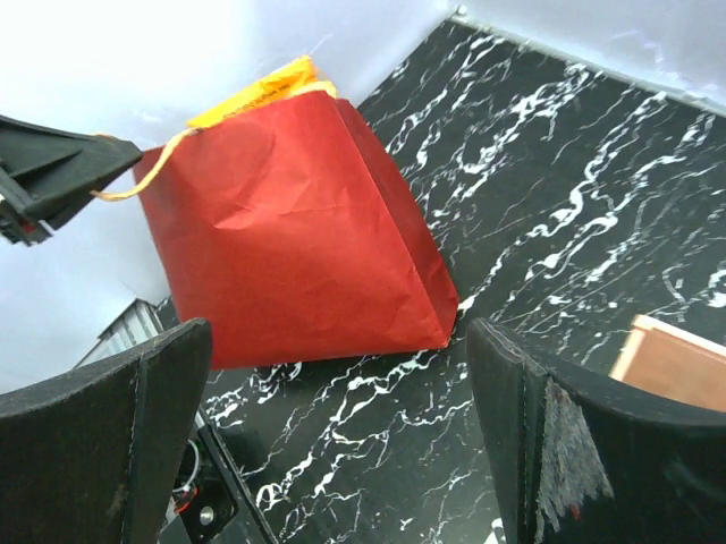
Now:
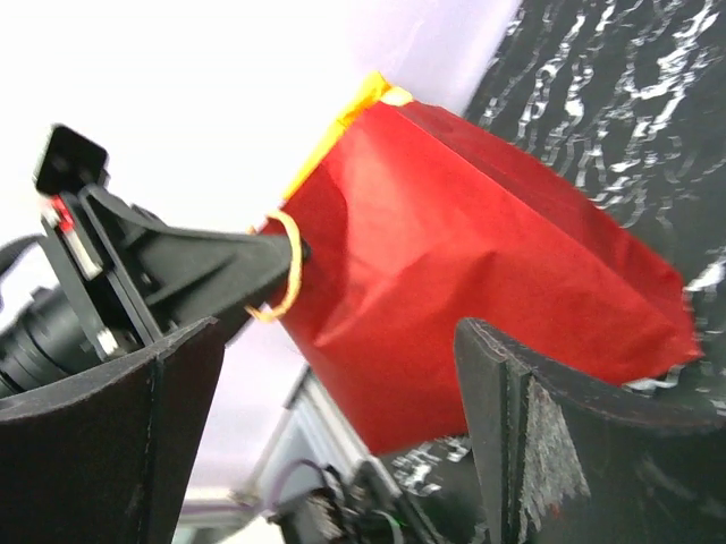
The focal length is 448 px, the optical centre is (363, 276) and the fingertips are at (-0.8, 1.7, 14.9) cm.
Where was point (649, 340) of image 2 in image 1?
[422, 330]
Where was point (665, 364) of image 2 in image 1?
[425, 350]
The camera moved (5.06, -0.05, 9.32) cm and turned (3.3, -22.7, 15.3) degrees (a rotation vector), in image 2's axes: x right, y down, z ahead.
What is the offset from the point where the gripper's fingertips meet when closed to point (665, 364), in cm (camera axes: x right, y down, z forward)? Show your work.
Same point in image 1: (425, 350)
Lens distortion: small
Without the rotation = (425, 350) rotated by (-3.3, 22.7, -15.3) degrees = (653, 342)
Shift in y = 342 - 364 = -22 px
Pixels from centre = 342 - 276 = 66 px
Depth = (focal length · move down - pixels from centre · move ahead) / shift = (448 · (-0.05) - 66 · 9.32) / (-22) = (-22.4 - 615.12) / (-22) = -637.52 / (-22) = 29.0 cm
Right of the camera ≈ 19.8 cm
Down from the camera ≈ 5.8 cm
From the fingertips = (right, down, depth) - fingertips = (19.8, 5.8, 29.0) - (-0.8, 1.7, 14.9) = (20.6, 4.1, 14.1) cm
Between the fingers? no
